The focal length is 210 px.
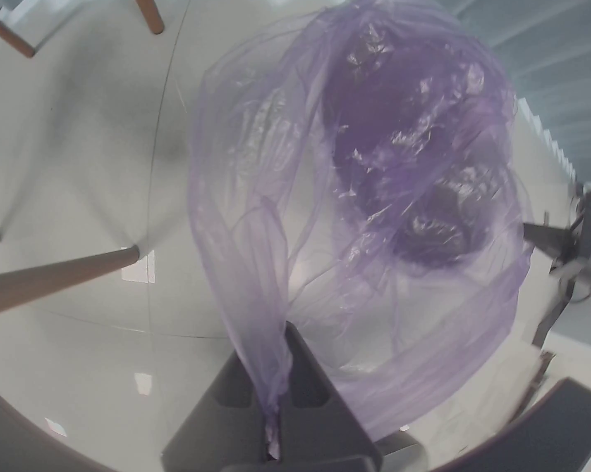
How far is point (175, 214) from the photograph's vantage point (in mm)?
308

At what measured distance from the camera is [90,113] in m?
0.234

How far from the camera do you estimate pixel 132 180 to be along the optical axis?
0.916ft

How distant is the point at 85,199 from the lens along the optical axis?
256mm

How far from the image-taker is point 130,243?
0.954 ft

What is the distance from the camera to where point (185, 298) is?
329 millimetres

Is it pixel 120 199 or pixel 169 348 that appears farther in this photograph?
pixel 169 348

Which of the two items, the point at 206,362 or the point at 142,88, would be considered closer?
the point at 142,88

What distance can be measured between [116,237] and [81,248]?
0.081 metres

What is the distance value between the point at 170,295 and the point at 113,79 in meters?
0.408

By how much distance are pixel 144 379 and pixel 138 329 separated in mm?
125

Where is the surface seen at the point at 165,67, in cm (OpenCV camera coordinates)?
(-22.2, -29.6, 26.3)

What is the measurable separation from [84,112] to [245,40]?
33.2cm

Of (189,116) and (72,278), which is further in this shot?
(189,116)

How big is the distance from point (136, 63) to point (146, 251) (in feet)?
1.132

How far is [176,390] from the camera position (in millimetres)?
346

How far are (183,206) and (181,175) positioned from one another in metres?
0.050

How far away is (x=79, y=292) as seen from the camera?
26.9cm

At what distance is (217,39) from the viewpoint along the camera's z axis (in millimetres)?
282

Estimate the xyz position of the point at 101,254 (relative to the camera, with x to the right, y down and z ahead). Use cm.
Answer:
(-23.4, 3.0, 20.0)

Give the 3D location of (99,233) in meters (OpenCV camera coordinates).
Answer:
(-0.325, 0.004, 0.272)
